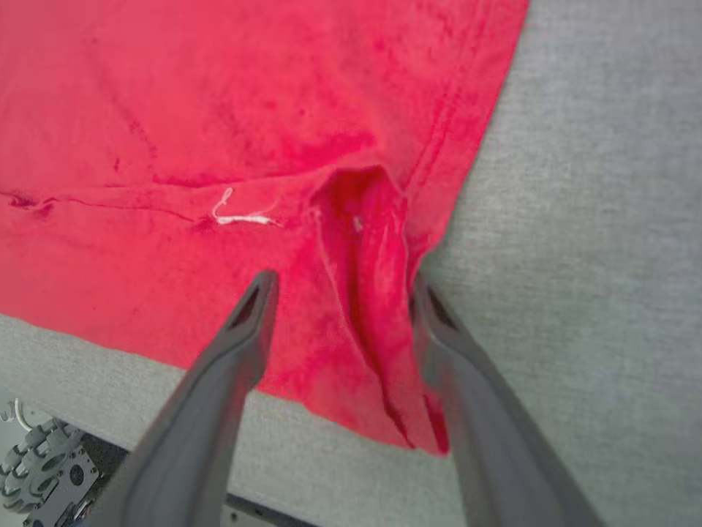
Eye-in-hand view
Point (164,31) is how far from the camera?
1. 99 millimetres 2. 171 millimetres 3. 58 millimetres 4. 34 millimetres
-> 2.
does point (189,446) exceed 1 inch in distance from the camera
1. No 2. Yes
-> 2.
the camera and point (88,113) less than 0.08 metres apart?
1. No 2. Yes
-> 1.
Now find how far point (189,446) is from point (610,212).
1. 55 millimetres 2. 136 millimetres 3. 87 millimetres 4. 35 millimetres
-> 2.
